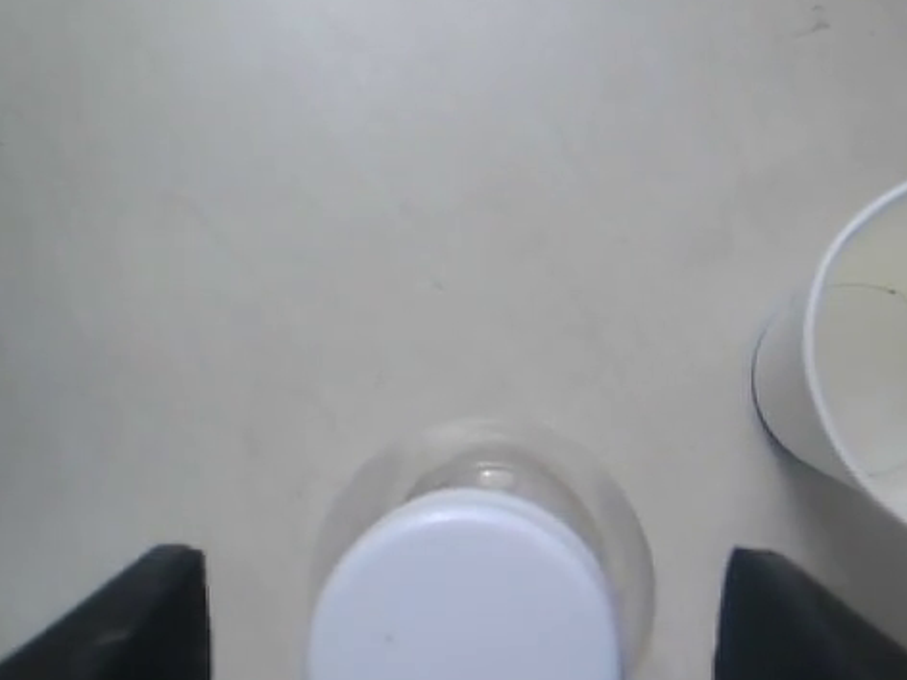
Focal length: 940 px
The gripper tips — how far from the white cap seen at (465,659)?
0.8 centimeters

